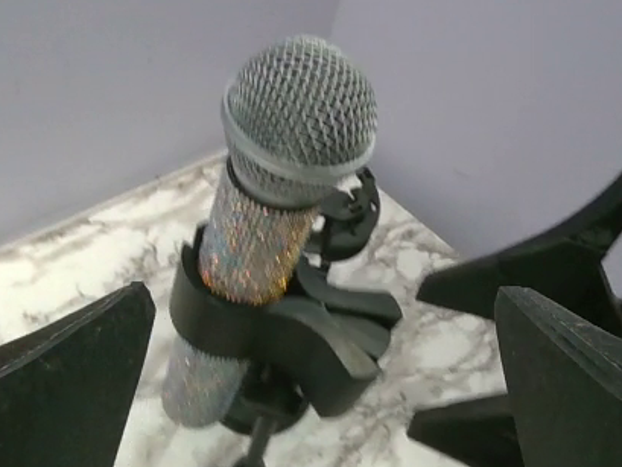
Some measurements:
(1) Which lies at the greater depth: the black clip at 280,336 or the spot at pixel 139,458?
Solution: the spot at pixel 139,458
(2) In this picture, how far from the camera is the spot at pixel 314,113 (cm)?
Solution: about 18 cm
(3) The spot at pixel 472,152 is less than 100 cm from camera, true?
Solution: yep
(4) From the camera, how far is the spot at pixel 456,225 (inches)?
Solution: about 32 in
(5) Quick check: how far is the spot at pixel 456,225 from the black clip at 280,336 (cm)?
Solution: about 60 cm
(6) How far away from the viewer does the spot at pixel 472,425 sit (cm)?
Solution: about 22 cm
